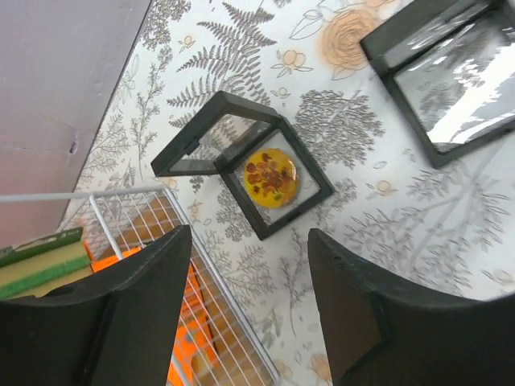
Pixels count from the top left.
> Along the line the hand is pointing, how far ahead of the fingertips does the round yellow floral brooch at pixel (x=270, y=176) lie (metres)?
Approx. 0.076 metres.
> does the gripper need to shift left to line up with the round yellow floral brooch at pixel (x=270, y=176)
Nope
